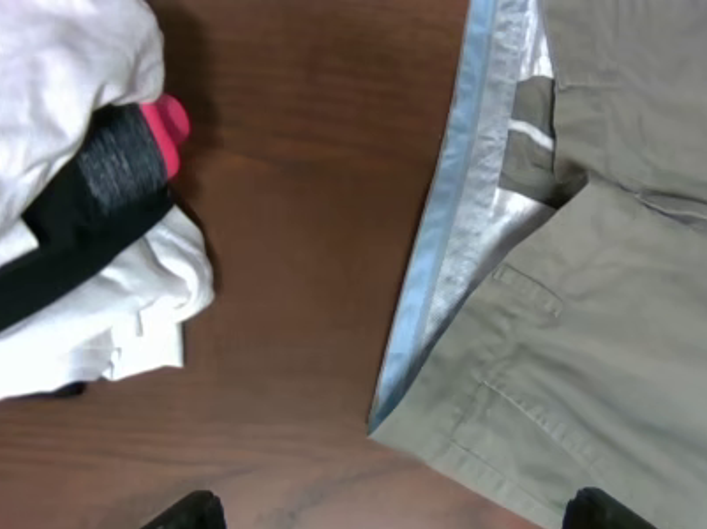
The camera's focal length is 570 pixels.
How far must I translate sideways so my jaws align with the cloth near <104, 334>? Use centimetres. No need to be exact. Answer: 15 cm to the left
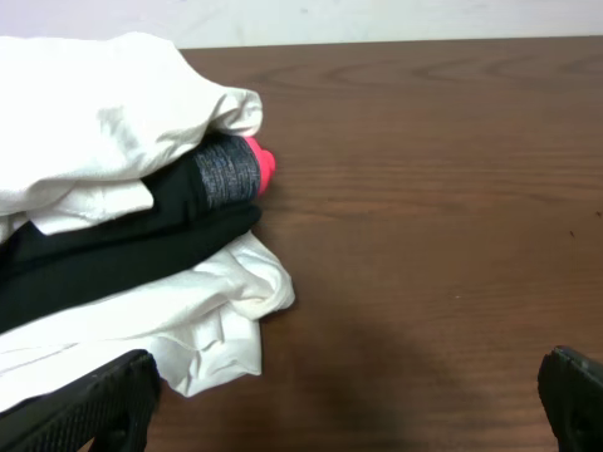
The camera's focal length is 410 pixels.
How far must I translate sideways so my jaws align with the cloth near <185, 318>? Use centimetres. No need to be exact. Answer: 8 cm to the left
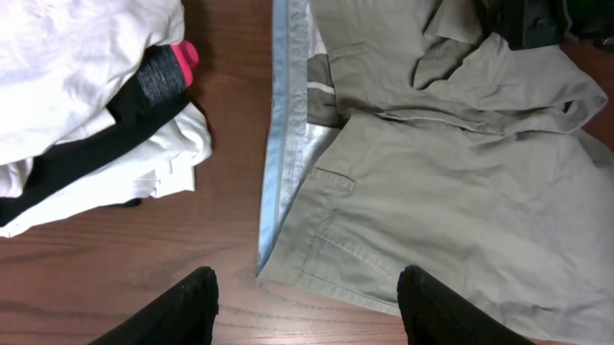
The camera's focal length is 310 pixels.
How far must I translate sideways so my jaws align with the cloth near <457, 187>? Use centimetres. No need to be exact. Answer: 18 cm to the right
